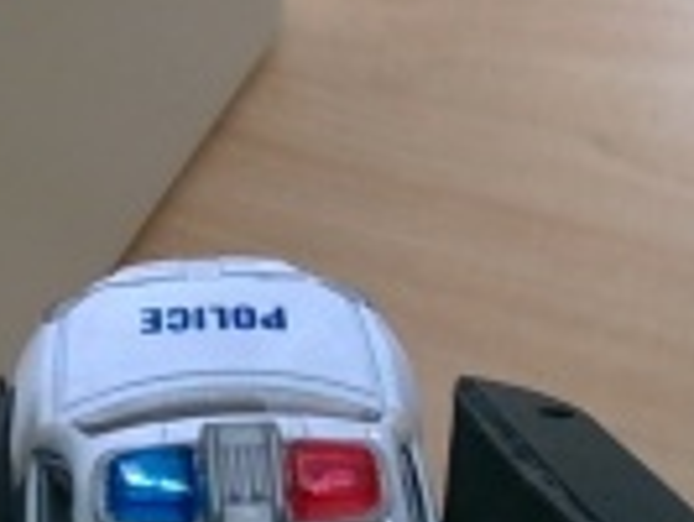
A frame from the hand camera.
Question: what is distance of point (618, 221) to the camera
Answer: 23.8 centimetres.

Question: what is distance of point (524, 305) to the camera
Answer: 22.5 centimetres.

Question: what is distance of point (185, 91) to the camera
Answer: 22.6 centimetres.

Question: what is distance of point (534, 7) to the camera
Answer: 28.2 centimetres.

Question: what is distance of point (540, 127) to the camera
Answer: 25.6 centimetres.

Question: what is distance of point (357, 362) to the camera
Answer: 9.0 centimetres.

